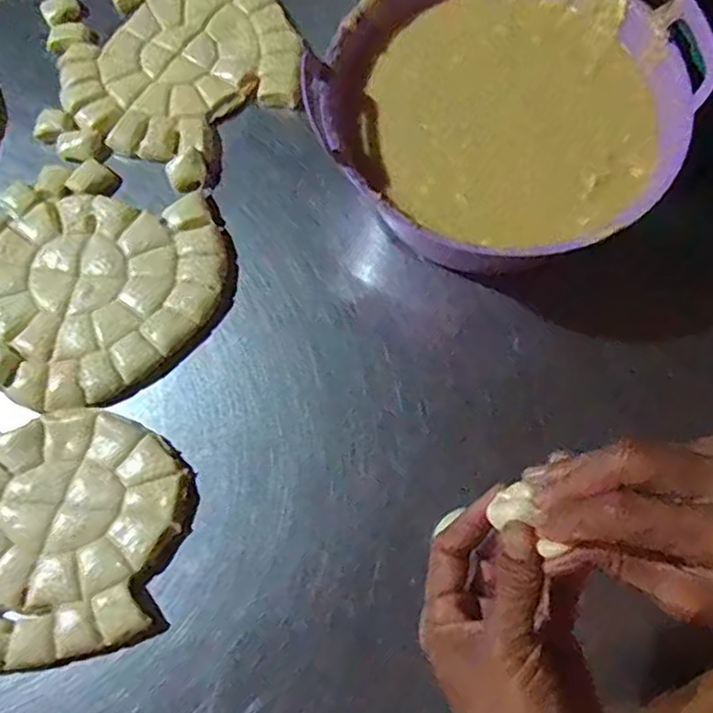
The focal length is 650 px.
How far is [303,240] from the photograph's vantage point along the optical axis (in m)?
0.597

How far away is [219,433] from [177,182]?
24.1cm

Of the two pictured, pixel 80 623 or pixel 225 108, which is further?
pixel 225 108

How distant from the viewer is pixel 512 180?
0.509 metres

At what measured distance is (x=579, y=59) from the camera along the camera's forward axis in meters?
0.542

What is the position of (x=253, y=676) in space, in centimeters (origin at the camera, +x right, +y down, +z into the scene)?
(-7.5, 23.3, 47.1)

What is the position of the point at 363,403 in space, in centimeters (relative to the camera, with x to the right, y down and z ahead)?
(0.6, 4.0, 54.1)

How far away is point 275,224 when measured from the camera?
1.979 feet

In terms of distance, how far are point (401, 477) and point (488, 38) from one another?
0.384 metres

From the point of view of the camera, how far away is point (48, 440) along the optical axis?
1.735ft

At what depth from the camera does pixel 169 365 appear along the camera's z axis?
554 millimetres

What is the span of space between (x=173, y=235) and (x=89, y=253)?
0.249ft

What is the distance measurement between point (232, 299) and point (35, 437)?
0.196 m

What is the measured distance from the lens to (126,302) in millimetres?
566

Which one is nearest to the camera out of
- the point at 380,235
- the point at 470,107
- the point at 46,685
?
the point at 46,685

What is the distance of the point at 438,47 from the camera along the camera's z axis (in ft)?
1.814

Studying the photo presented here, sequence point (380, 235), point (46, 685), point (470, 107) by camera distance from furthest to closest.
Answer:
point (380, 235) > point (470, 107) > point (46, 685)

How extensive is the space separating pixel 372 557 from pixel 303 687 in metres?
0.103

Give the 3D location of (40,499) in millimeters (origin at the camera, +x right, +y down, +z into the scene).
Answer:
(-248, 113, 514)

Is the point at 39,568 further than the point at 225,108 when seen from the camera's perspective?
No

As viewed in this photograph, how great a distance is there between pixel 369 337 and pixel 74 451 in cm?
26.0

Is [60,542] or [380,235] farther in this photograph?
[380,235]

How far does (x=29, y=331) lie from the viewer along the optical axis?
561 millimetres
